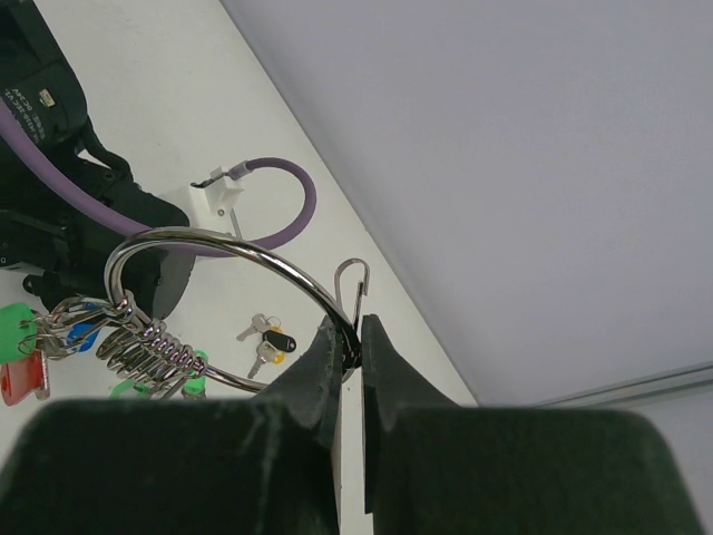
How far off is the spot at pixel (x=22, y=404) from whoever took this picture (cm)? -> 35.4 centimetres.
What's the z-distance of the spot at pixel (x=627, y=349) from the camera (cm)? -> 69.3 centimetres.
Tell me how far into the scene the spot at pixel (x=261, y=229) sits, measured from the camera. Use cm. -> 62.7 centimetres.
I want to know how far the spot at pixel (x=103, y=168) is from the camera. Use cm. -> 24.1 centimetres.
How far into the scene is the spot at pixel (x=292, y=65), counting from the camera (cm)? -> 79.4 centimetres.
How far would I have to move to get from the spot at pixel (x=292, y=65) to the spot at pixel (x=627, y=349) in a straight line (cm)? -> 75.8 centimetres.
How much distance lies between the spot at pixel (x=103, y=168) and the spot at pixel (x=22, y=404), point to point (cm)? -> 24.2 centimetres.
